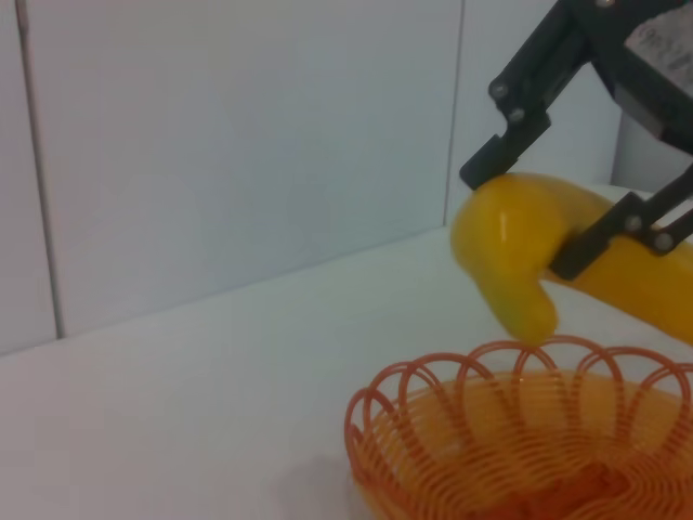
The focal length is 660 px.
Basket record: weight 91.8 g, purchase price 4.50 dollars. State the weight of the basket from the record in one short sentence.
The basket weighs 91.8 g.
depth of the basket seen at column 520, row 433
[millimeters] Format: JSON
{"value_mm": 313}
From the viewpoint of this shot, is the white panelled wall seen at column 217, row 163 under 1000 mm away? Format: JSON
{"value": true}
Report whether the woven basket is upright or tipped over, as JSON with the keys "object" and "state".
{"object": "woven basket", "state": "upright"}
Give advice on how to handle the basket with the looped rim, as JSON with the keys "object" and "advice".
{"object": "basket with looped rim", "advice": "Hold it gently by the side and avoid pulling on the thin loops, which could bend or snap."}
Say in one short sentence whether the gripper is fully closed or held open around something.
The gripper is held partly open around a yellow object.
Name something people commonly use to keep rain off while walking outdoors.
An umbrella
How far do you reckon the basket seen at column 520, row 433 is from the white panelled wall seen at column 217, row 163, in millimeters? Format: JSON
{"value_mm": 273}
